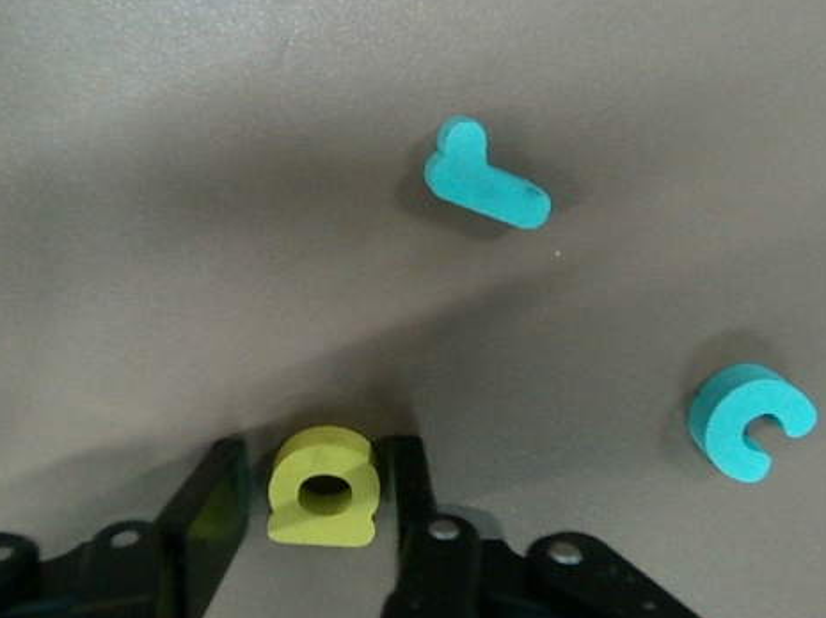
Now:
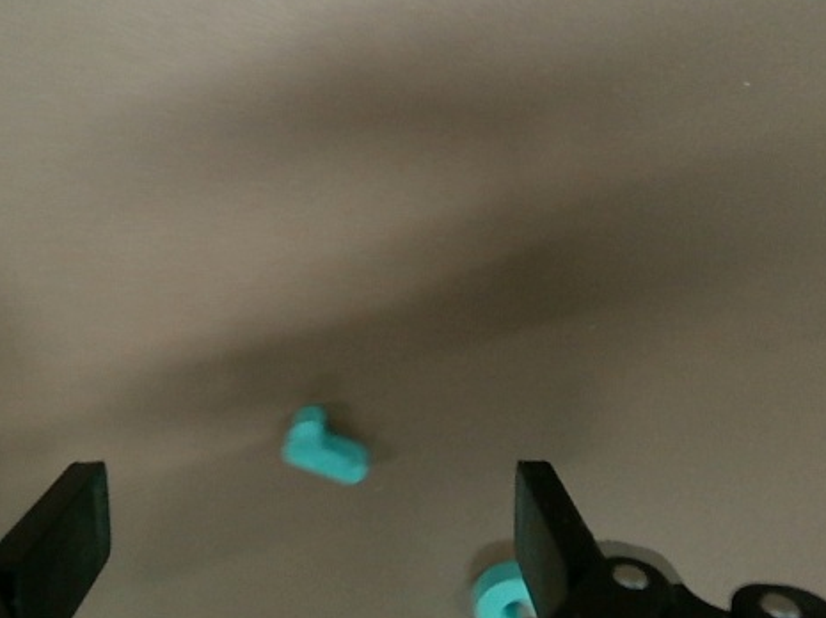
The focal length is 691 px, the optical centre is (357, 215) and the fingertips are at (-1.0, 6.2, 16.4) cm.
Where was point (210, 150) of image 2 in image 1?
out of view
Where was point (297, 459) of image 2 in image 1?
[454, 188]
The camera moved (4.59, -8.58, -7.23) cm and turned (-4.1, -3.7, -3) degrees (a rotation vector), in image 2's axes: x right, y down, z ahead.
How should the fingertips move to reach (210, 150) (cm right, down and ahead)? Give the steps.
In image 1: out of view, so can't triangulate
Estimated depth ~ 18.8 cm
Right of the camera = (x - centre x) * depth / focal length = (210 - 357) * 18.8 / 691 = -4.0 cm
Down from the camera = (y - centre y) * depth / focal length = (150 - 215) * 18.8 / 691 = -1.8 cm
From the fingertips = (right, down, depth) - fingertips = (-4.0, -1.8, 18.8) - (-1.0, 6.2, 16.4) = (-3.0, -8.0, 2.4) cm
If I closed now, would that point be between the fingertips? no
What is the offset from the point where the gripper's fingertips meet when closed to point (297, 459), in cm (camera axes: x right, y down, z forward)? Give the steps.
In image 1: (454, 188)
Lens distortion: small
Corrected for the turn = (454, 188) rotated by (4.1, 3.7, 3) degrees = (503, 144)
Parallax in y = 144 - 459 = -315 px
Pixels from centre = 144 - 215 = -71 px
Depth = (focal length * move down - pixels from centre * move ahead) / parallax = (691 * (-8.58) - (-71) * (-7.23)) / (-315) = (-5928.78 - 513.33) / (-315) = -6442.11 / (-315) = 20.5 cm
Right of the camera = (x - centre x) * depth / focal length = (297 - 357) * 20.5 / 691 = -1.8 cm
Down from the camera = (y - centre y) * depth / focal length = (459 - 215) * 20.5 / 691 = 7.2 cm
From the fingertips = (right, down, depth) - fingertips = (-1.8, 7.2, 20.5) - (-1.0, 6.2, 16.4) = (-0.8, 1.0, 4.1) cm
If I closed now, would that point be between the fingertips? no
